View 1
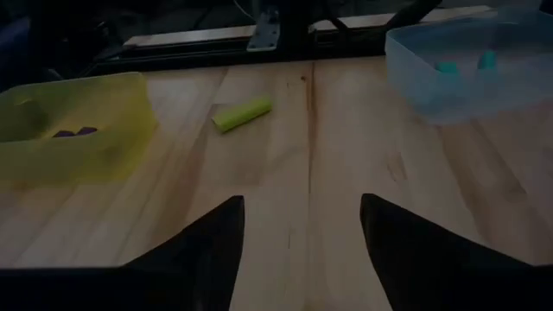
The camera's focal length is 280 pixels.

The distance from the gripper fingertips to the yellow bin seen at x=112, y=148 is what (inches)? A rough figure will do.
About 10 in.
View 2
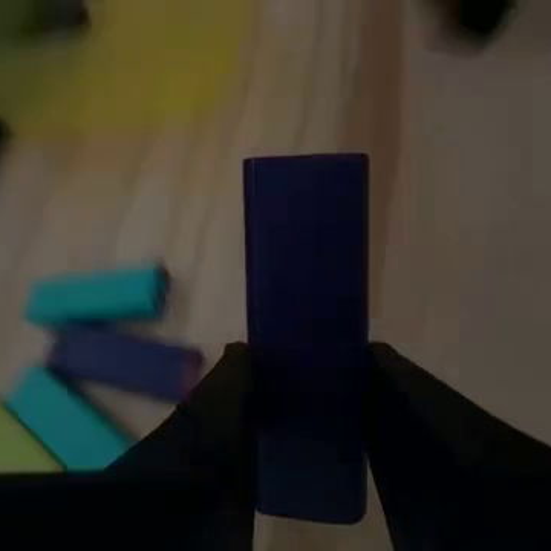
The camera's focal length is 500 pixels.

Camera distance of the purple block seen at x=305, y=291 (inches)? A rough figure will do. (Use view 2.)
About 4 in.
